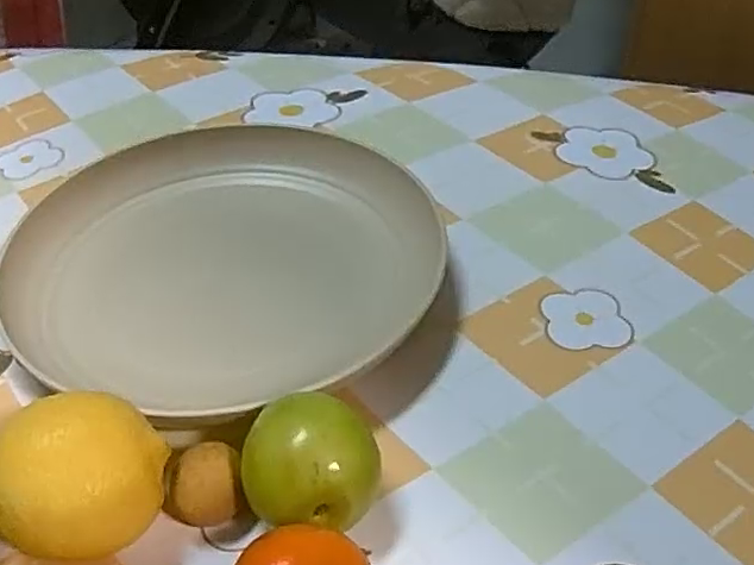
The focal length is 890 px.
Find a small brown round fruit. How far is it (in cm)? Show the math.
Position in the image: (198, 483)
Endpoints: (202, 443), (202, 528)
Span in pixels = 528 − 443 = 85 px
True span ≈ 2.9 cm
Distance = focal length × true span / span in pixels = 890 × 2.9 / 85 = 30.4 cm
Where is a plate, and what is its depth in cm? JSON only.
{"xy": [221, 257], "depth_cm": 40.1}
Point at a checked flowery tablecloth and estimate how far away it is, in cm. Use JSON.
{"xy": [689, 316], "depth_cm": 38.6}
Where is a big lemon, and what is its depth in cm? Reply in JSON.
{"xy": [73, 471], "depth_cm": 26.4}
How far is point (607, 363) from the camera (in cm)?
36.5
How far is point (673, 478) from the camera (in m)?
0.324
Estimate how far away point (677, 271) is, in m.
0.409
